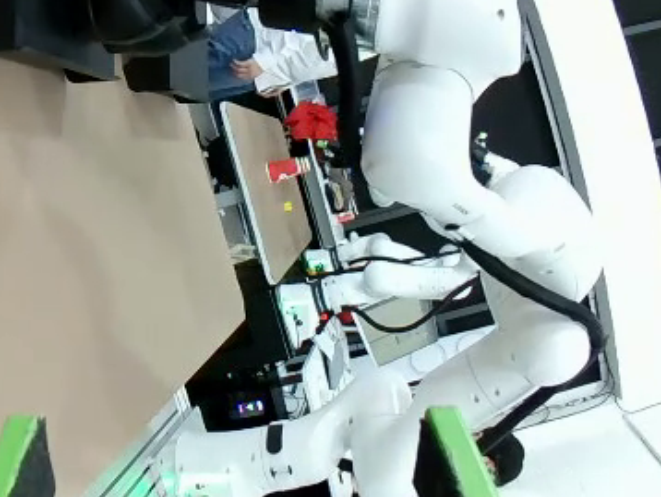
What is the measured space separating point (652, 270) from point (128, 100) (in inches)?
168.28

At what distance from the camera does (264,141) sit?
251.8 centimetres

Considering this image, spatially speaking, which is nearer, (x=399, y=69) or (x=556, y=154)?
(x=399, y=69)

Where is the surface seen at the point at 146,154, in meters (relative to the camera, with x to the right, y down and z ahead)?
(-0.255, -0.132, 0.903)

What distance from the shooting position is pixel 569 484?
365.8cm

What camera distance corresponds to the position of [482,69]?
0.554m

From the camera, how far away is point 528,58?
434.8cm

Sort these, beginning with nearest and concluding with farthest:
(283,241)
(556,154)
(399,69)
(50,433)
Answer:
(50,433), (399,69), (283,241), (556,154)

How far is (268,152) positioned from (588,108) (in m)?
2.636

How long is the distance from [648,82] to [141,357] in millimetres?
4327

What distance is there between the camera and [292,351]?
2128 mm

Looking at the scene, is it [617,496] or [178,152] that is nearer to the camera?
[178,152]

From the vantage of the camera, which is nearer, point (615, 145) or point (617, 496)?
point (617, 496)

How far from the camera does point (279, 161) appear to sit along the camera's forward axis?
2717 millimetres

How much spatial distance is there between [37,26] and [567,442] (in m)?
4.340

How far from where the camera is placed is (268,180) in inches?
93.96

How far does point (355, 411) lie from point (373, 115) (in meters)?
0.543

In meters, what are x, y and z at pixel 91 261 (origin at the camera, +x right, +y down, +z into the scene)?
(-0.245, 0.014, 0.659)

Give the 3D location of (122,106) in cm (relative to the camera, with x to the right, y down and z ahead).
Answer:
(-27.6, -19.2, 85.6)

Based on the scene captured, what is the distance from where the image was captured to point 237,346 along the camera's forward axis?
2.125 meters

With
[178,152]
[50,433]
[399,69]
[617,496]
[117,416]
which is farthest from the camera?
[617,496]

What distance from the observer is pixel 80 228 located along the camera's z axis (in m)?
0.653

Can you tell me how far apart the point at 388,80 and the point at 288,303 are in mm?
1636
